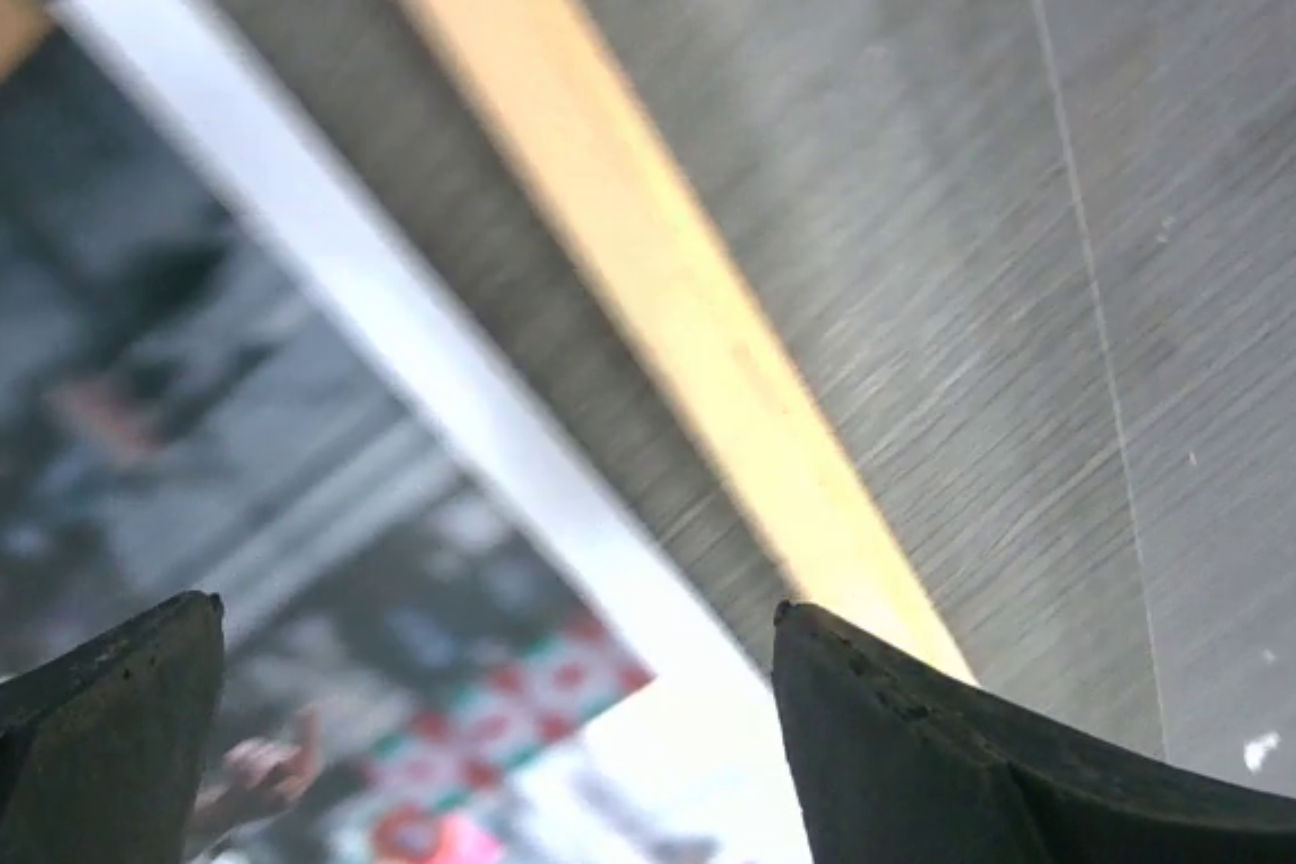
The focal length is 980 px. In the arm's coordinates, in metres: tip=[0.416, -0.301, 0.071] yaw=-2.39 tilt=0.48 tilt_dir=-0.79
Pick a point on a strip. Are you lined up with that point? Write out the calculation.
Strip: pixel (684, 306)
Spot straight below the gripper: (502, 491)
Gap right in the image ≈ 0.033 m
Gap up in the image ≈ 0.037 m
Image right, in the arm's axes = (cos(yaw), sin(yaw)) = (cos(-2.39), sin(-2.39)) = (-0.731, -0.683)
Image up, in the arm's axes = (-sin(yaw), cos(yaw)) = (0.683, -0.731)
Move = gap right · image right + gap up · image up = 0.033 · (-0.731, -0.683) + 0.037 · (0.683, -0.731) = (0.001, -0.050) m
Goal = tip + move = (0.416, -0.301) + (0.001, -0.050) = (0.417, -0.351) m
Distance to move = √(0.001² + (-0.050)²) = 0.050 m
Lined up (within 0.02 m)? 0.050 ≥ 0.02, so no
